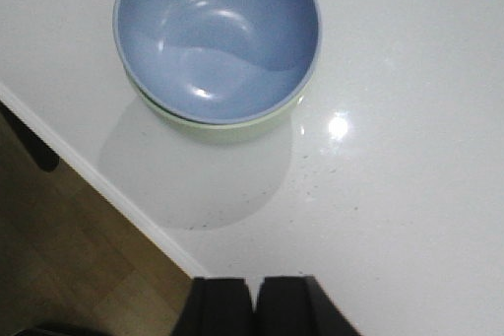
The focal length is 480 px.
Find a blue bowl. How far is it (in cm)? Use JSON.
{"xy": [217, 34], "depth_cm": 37.4}
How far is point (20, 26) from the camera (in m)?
0.41
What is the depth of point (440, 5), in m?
0.43
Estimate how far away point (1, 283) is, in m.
1.05
